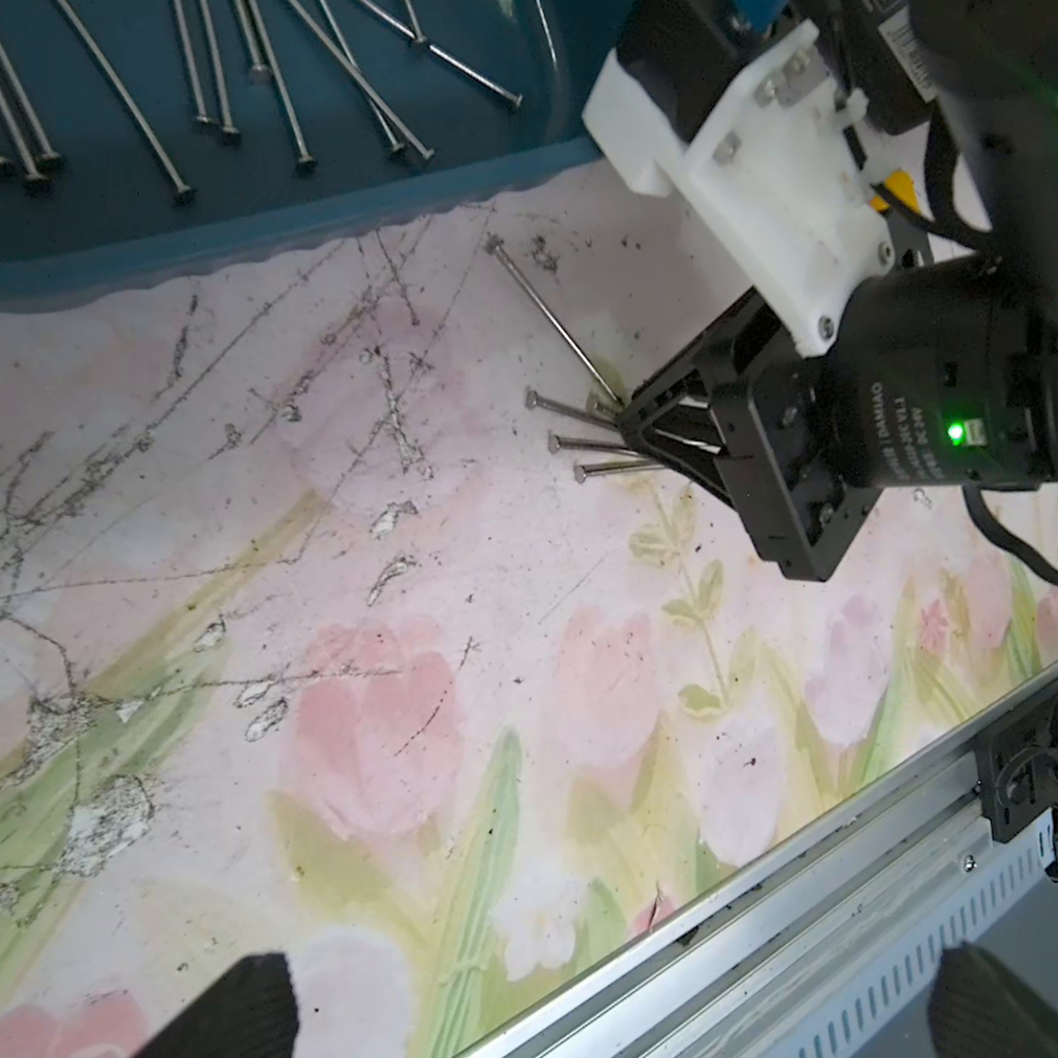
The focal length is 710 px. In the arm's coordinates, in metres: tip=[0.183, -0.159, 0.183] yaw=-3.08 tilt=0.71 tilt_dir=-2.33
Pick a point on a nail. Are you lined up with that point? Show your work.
Nail: at (496, 246)
Spot straight below the gripper: (348, 750)
Offset right in the image ≈ 0.051 m
Offset up in the image ≈ 0.168 m
Image right, in the arm's axes = (cos(yaw), sin(yaw)) = (cos(-3.08), sin(-3.08)) = (-0.998, -0.062)
Image up, in the arm's axes = (-sin(yaw), cos(yaw)) = (0.062, -0.998)
Move = offset right * image right + offset up * image up = 0.051 * (-0.998, -0.062) + 0.168 * (0.062, -0.998) = (-0.040, -0.171) m
New position = tip + move = (0.183, -0.159) + (-0.040, -0.171) = (0.143, -0.330) m
Length of the move = sqrt((-0.040)^2 + (-0.171)^2) = 0.176 m
Lined up (within 0.02 m)? 0.176 >= 0.02, so no
